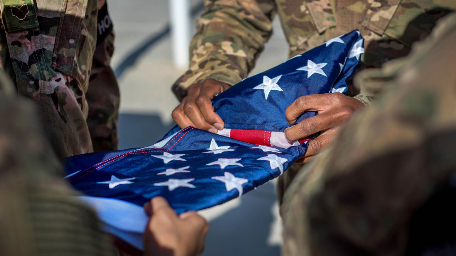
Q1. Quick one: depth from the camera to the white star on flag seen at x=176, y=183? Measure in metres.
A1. 0.57 m

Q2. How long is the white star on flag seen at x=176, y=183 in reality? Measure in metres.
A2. 0.06 m

